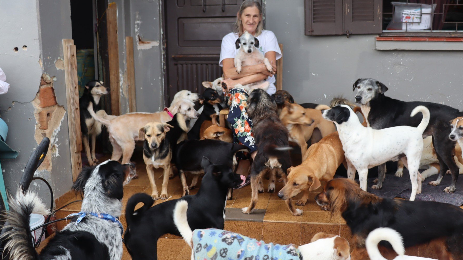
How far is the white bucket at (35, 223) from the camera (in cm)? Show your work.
Edges: (34, 213), (35, 244)
True span ≈ 23.8 cm
Apparent span = √((35 − 34)² + (244 − 213)²) = 31 px
Focal length ≈ 420 px
Depth = focal length × true span ÷ apparent span = 420 × 23.8 ÷ 31 = 322.5 cm
